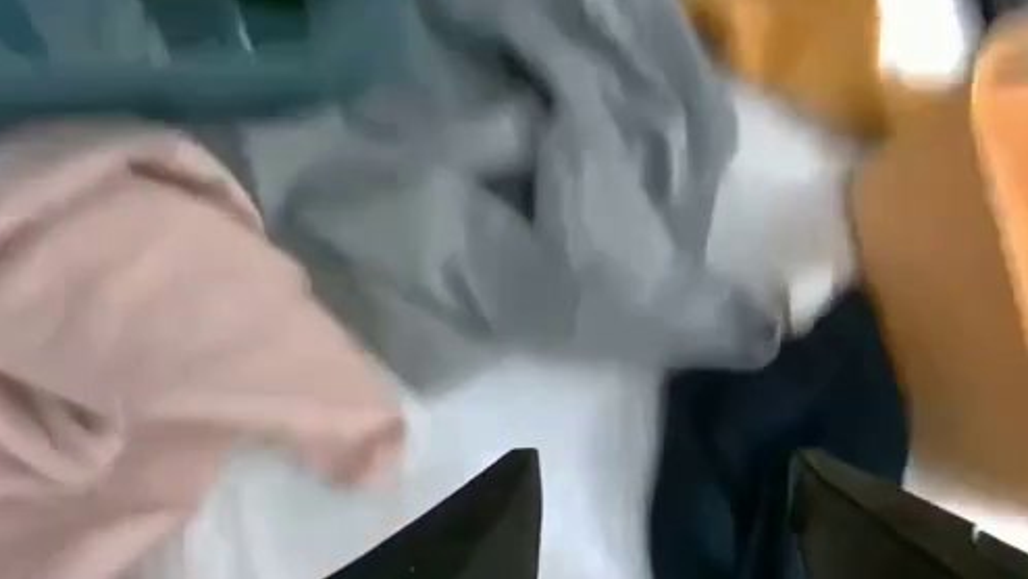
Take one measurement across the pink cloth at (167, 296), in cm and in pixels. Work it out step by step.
Real size ≈ 16.7 cm
Endpoints: (167, 132), (167, 534)
Size in the image = 534 - 132 = 402 px
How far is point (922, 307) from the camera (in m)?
0.388
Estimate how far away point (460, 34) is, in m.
0.330
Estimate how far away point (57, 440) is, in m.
0.261
